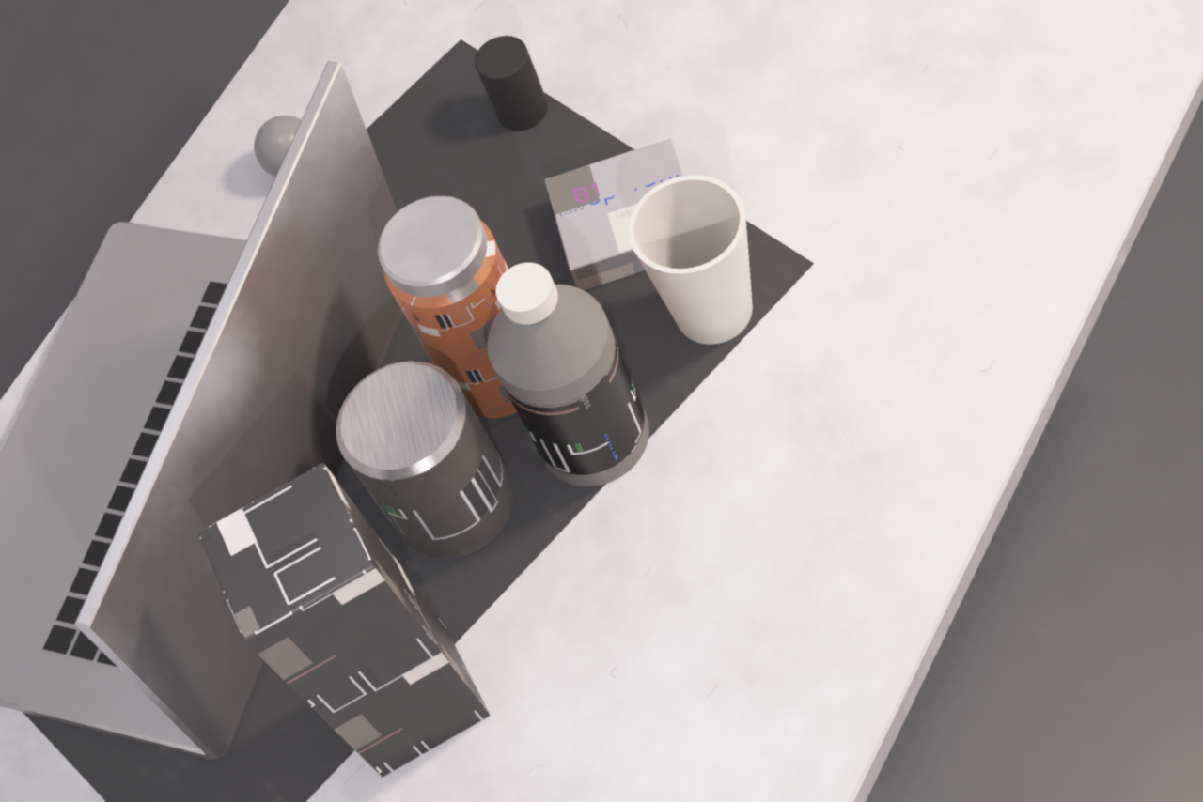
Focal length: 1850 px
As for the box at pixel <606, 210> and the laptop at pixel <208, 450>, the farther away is the box.
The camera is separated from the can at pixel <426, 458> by ninety-nine centimetres.
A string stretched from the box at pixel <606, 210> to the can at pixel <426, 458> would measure twenty-four centimetres.
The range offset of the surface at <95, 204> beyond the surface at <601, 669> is one hundred eleven centimetres.
